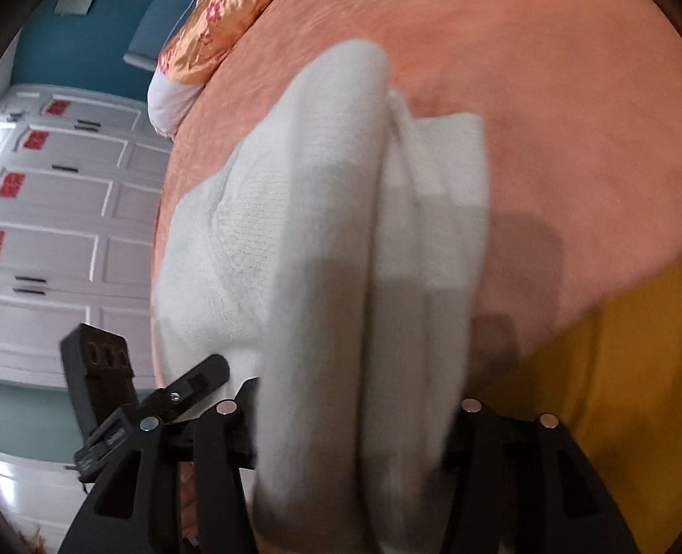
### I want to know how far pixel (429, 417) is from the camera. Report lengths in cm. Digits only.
7.3

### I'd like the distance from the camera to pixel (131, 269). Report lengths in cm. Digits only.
116.8

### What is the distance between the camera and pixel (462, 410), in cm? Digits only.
7.6

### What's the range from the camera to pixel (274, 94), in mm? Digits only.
268

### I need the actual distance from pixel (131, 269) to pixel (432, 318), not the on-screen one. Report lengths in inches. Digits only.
61.9

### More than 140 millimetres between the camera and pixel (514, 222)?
No

